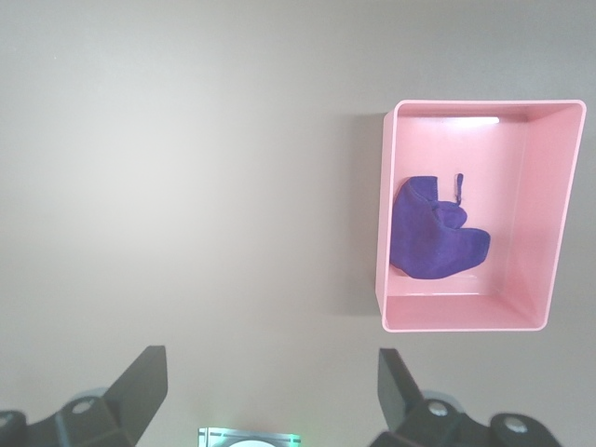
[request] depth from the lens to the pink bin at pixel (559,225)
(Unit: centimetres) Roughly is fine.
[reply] 50
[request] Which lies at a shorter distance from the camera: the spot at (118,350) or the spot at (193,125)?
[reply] spot at (193,125)
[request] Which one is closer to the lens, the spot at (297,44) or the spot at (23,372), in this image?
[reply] spot at (297,44)
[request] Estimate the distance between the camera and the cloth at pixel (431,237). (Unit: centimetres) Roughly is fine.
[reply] 54
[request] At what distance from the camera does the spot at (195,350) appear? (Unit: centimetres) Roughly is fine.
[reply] 64
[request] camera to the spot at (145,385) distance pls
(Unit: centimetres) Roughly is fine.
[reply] 13
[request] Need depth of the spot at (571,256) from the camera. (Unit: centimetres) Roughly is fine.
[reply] 59
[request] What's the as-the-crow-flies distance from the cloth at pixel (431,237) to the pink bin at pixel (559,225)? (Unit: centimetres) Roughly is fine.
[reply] 17
